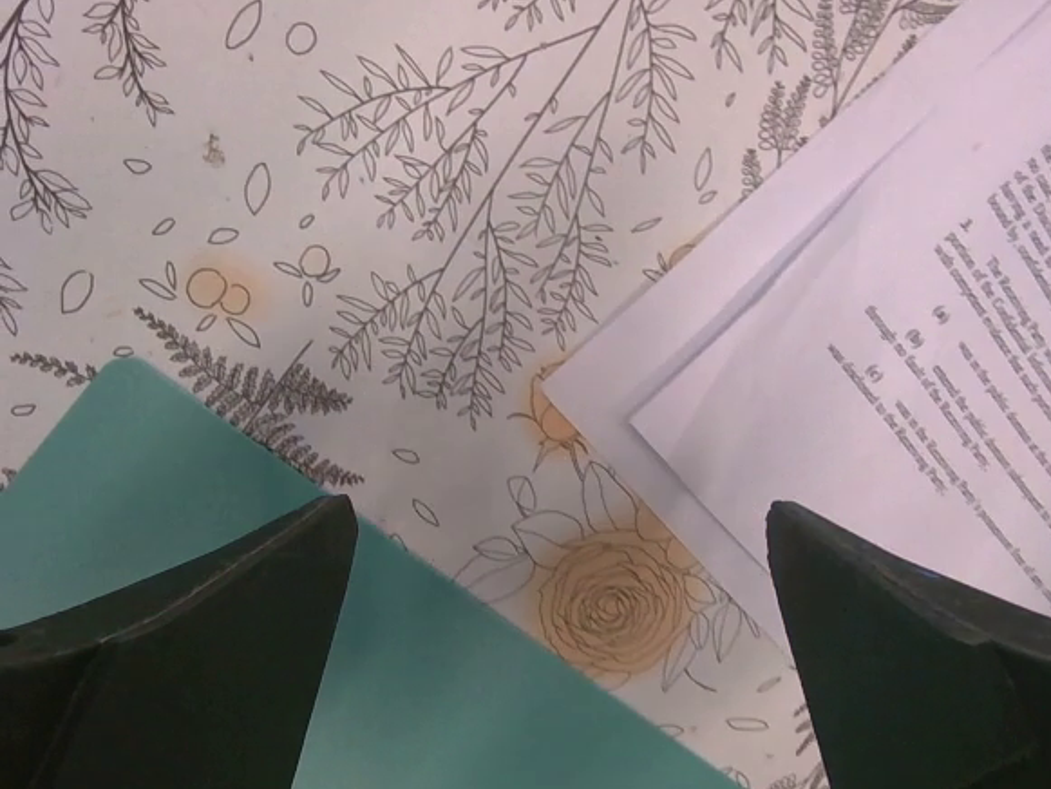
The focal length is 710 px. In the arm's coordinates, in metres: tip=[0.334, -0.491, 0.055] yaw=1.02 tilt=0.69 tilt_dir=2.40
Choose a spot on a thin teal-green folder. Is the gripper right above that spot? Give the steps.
Thin teal-green folder: pixel (456, 741)
Spot straight below the gripper: (541, 480)
Error right in the picture ≈ -0.023 m
Error up in the picture ≈ -0.073 m
Picture right, in the arm's axes = (cos(yaw), sin(yaw)) = (cos(1.02), sin(1.02)) = (0.523, 0.852)
Picture up, in the arm's axes = (-sin(yaw), cos(yaw)) = (-0.852, 0.523)
Move = error right · picture right + error up · picture up = -0.023 · (0.523, 0.852) + (-0.073) · (-0.852, 0.523) = (0.050, -0.058) m
New position = tip + move = (0.334, -0.491) + (0.050, -0.058) = (0.384, -0.549) m
Length of the move = √(0.050² + (-0.058)²) = 0.077 m
Lined up (within 0.02 m)? 0.077 ≥ 0.02, so no
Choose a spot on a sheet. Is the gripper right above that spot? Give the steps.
Sheet: pixel (950, 397)
Spot straight below the gripper: (541, 480)
Error right in the picture ≈ 0.107 m
Error up in the picture ≈ 0.020 m
Picture right, in the arm's axes = (cos(yaw), sin(yaw)) = (cos(1.02), sin(1.02)) = (0.523, 0.852)
Picture up, in the arm's axes = (-sin(yaw), cos(yaw)) = (-0.852, 0.523)
Move = error right · picture right + error up · picture up = 0.107 · (0.523, 0.852) + 0.020 · (-0.852, 0.523) = (0.039, 0.102) m
New position = tip + move = (0.334, -0.491) + (0.039, 0.102) = (0.373, -0.389) m
Length of the move = √(0.039² + 0.102²) = 0.109 m
Lined up (within 0.02 m)? 0.109 ≥ 0.02, so no
